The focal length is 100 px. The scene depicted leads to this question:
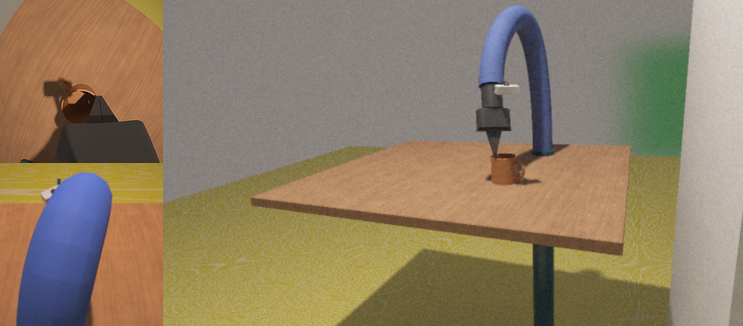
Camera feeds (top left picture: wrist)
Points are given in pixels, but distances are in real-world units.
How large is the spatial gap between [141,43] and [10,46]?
403mm

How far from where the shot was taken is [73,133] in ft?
0.292

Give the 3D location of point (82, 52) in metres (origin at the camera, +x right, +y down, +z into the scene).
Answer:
(0.003, -0.077, 0.263)

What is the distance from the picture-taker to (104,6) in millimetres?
247

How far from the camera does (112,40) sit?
258 millimetres

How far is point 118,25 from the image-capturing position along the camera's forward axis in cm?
25.3

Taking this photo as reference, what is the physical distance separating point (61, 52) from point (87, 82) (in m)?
0.106

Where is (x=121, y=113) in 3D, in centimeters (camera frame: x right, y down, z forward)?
(11.6, 9.5, 27.9)

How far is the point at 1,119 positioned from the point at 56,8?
0.420 metres

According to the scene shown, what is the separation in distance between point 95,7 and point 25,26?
22.0cm

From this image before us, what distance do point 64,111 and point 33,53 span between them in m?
0.180

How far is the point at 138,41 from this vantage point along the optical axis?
0.843ft

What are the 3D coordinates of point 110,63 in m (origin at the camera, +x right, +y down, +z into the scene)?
(0.078, -0.047, 0.265)

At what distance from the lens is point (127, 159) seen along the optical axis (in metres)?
0.059

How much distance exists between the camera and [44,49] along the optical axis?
262 mm

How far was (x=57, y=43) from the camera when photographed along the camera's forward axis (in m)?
0.261

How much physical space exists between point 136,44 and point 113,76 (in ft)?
0.396

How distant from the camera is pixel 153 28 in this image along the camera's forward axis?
25.1 centimetres
